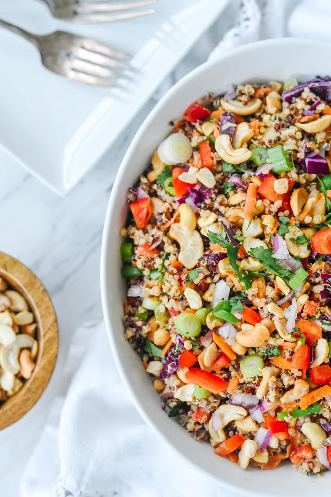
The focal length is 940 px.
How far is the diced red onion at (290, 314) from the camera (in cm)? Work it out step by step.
Edges: (294, 296), (288, 332)
True span ≈ 2.2 cm
Span in the image = sqrt((294 - 288)^2 + (332 - 296)^2) = 36 px
Distance from the camera = focal length * true span / span in the image = 940 * 2.2 / 36 = 57.4 cm
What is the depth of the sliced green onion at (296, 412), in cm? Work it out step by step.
Edges: (278, 418), (321, 409)
True span ≈ 2.7 cm
Span in the image = sqrt((321 - 278)^2 + (418 - 409)^2) = 44 px
Distance from the camera = focal length * true span / span in the image = 940 * 2.7 / 44 = 57.7 cm
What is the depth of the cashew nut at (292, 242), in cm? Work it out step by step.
Edges: (289, 225), (301, 258)
True span ≈ 2.2 cm
Span in the image = sqrt((301 - 289)^2 + (258 - 225)^2) = 35 px
Distance from the camera = focal length * true span / span in the image = 940 * 2.2 / 35 = 59.1 cm
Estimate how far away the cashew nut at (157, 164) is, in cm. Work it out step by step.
Edges: (157, 149), (148, 181)
True span ≈ 2.2 cm
Span in the image = sqrt((157 - 148)^2 + (181 - 149)^2) = 33 px
Distance from the camera = focal length * true span / span in the image = 940 * 2.2 / 33 = 62.7 cm
